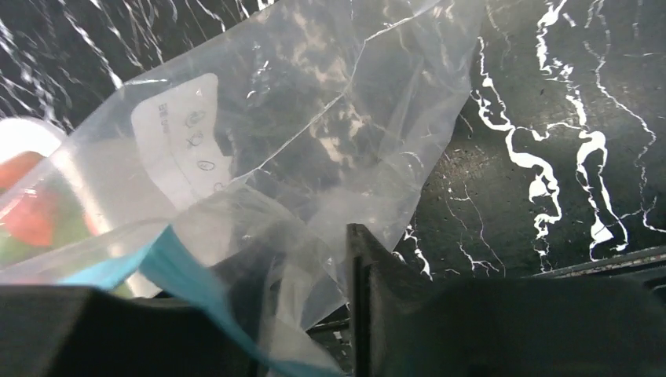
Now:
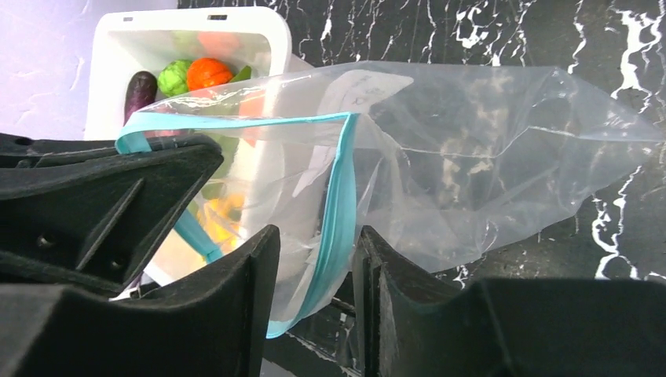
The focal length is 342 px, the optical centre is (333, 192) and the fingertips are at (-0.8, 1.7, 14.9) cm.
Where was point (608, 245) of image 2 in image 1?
[502, 125]
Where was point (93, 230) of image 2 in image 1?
out of view
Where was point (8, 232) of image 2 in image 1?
out of view
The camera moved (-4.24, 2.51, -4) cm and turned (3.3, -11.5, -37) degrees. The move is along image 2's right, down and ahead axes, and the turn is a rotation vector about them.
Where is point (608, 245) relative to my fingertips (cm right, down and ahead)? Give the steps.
Match in image 1: (502, 125)
Lens distortion: small
Without the rotation = (502, 125) rotated by (-3.3, 11.5, 37) degrees = (595, 290)
Disparity in y = 290 − 245 = 45 px
Pixels from centre = 290 − 192 = 98 px
Depth = (focal length × move down − pixels from centre × move ahead) / disparity = (342 × 2.51 − 98 × (-4)) / 45 = (858.42 − (-392)) / 45 = 1250.42 / 45 = 27.8 cm
Right of the camera ≈ 22.7 cm
Down from the camera ≈ 4.4 cm
Offset = (right, down, depth) − fingertips = (22.7, 4.4, 27.8) − (-0.8, 1.7, 14.9) = (23.5, 2.7, 12.9) cm
Would the fingertips close on that exact spot? no
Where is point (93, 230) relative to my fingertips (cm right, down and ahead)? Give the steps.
Match in image 1: out of view, so can't triangulate
Depth ≈ 15.3 cm
Right of the camera ≈ -10.9 cm
Down from the camera ≈ 1.7 cm
Offset = (right, down, depth) − fingertips = (-10.9, 1.7, 15.3) − (-0.8, 1.7, 14.9) = (-10.1, 0.0, 0.4) cm
Would the fingertips close on that exact spot? no
